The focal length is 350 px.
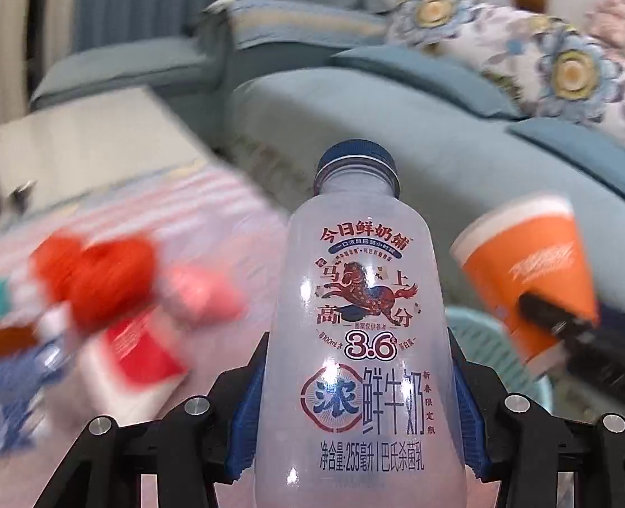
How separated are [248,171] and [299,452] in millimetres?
1106

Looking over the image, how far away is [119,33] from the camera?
59.89 inches

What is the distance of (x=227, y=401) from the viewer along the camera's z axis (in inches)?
3.27

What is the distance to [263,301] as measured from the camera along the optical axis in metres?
0.298

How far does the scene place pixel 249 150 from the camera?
3.509 feet

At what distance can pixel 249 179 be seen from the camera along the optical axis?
1121 mm

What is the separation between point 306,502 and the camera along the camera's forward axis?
0.229 feet

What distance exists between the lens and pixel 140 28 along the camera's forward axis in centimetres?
158.4

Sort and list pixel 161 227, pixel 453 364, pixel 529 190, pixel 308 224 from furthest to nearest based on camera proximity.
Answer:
pixel 529 190, pixel 161 227, pixel 308 224, pixel 453 364

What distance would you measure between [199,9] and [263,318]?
2252 millimetres

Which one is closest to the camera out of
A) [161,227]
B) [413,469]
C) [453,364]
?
[413,469]

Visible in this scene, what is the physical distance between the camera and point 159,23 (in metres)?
1.632

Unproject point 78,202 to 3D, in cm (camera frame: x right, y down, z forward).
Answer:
(-32.3, -6.8, 38.9)

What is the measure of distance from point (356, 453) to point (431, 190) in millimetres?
554

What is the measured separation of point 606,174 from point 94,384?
3.104 ft

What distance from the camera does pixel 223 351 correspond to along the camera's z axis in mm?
255

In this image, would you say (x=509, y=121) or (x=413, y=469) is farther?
(x=509, y=121)

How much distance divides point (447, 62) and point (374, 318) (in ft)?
3.823

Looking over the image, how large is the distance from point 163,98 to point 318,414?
126.5cm

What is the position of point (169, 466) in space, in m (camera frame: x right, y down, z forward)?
(-0.031, 0.043, 0.057)

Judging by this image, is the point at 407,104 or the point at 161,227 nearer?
the point at 161,227

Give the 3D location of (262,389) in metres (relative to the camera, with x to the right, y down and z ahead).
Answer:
(-0.015, 0.039, 0.093)
